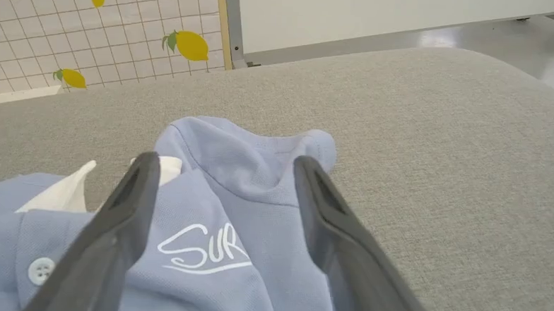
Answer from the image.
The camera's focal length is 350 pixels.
Can the camera see the script right now? (Y/N) Y
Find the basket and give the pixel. basket not visible
Tell me how far into the scene pixel x=36, y=235 sits, measured from the camera. I need it in centimetres. 14.7
The garment at x=186, y=274 is how far from the camera? I need it in centimetres. 16.6
